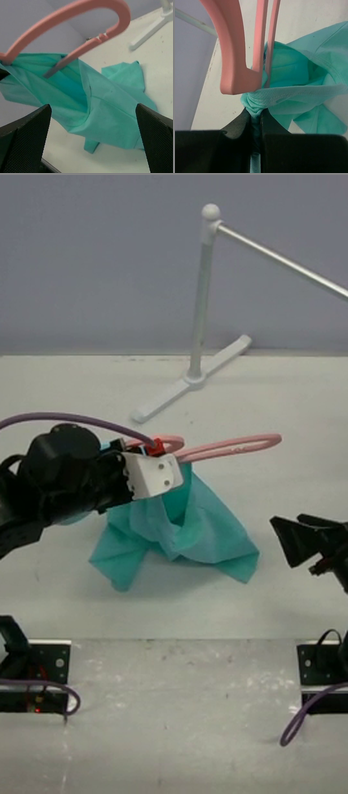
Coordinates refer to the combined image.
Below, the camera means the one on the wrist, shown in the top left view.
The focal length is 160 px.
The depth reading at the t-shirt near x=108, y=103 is 12.1 inches.
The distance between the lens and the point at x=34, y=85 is 12.2 inches.
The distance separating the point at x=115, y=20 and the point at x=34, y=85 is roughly 27.0 inches.
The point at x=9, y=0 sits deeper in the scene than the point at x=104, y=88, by 20.2 inches.
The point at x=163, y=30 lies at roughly 21.1 inches from the camera.
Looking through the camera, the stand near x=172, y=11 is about 20.2 inches away.
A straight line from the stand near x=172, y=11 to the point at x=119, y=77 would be 11.3 inches long.
